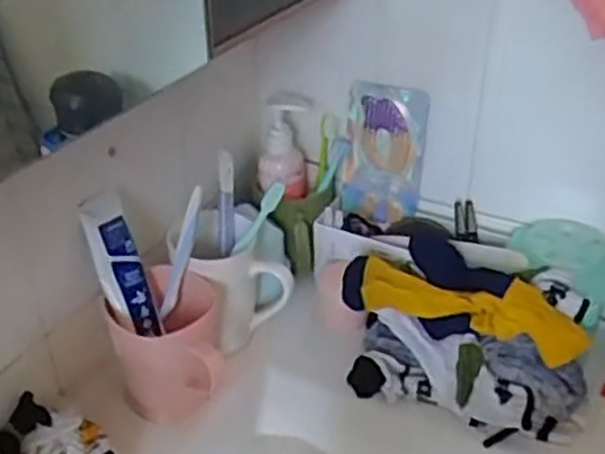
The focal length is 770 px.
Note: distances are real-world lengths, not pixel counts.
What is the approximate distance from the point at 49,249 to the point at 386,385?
0.990 feet

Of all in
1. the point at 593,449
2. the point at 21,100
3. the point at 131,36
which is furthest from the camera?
the point at 21,100

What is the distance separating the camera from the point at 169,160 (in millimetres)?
737

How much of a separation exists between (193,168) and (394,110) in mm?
212

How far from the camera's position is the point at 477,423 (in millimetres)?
629

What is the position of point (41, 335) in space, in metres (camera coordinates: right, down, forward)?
(-0.208, 0.086, 0.609)

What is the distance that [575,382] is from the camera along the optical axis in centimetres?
63.6

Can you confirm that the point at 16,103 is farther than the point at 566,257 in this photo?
Yes

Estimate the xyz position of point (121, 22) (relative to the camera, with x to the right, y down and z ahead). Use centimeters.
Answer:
(-19.6, -22.1, 83.2)

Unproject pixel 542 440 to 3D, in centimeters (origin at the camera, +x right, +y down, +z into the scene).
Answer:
(19.4, 17.3, 62.8)

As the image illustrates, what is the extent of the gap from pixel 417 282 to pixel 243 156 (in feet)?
0.782

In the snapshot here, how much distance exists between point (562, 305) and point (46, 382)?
1.409 ft

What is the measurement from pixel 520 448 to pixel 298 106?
373 millimetres

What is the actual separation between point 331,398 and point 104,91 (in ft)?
1.413

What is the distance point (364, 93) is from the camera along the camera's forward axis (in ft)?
2.457

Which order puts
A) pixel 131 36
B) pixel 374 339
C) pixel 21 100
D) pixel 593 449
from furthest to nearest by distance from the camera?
pixel 21 100
pixel 131 36
pixel 374 339
pixel 593 449

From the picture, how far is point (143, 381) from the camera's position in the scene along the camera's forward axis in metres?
0.624

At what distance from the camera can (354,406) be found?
0.703 meters

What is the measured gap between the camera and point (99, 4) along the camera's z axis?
0.817 meters

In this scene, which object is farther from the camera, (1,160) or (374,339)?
(1,160)

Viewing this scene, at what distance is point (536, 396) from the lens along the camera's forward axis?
24.86 inches

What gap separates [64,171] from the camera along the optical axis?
55.1cm

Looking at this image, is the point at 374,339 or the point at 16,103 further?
the point at 16,103
